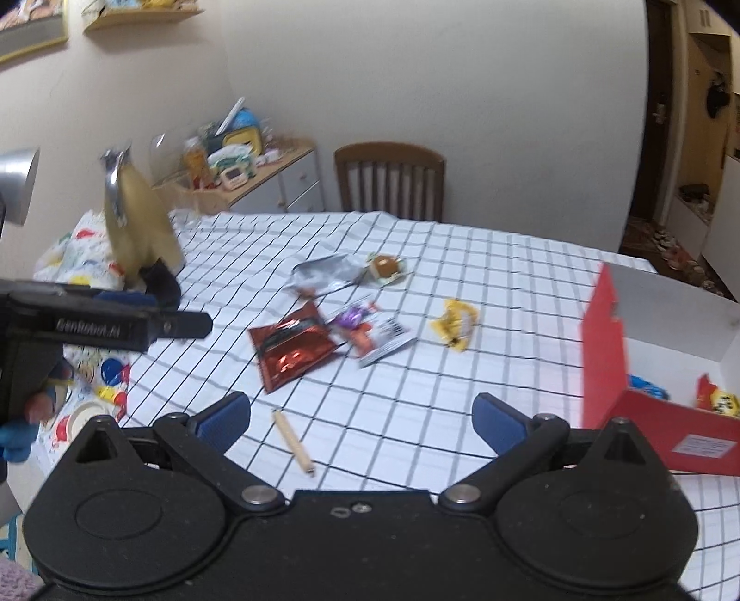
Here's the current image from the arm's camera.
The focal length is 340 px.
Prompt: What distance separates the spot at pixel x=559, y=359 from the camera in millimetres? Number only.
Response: 375

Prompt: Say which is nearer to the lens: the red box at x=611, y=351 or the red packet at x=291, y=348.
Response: red box

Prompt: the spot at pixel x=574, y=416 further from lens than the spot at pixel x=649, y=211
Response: Nope.

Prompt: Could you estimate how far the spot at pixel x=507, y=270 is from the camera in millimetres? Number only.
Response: 528

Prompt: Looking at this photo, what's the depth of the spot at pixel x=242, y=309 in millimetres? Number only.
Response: 504

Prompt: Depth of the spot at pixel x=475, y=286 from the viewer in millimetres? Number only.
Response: 500

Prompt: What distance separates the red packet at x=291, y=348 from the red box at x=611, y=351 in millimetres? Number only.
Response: 346

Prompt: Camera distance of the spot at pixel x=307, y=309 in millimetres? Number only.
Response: 425

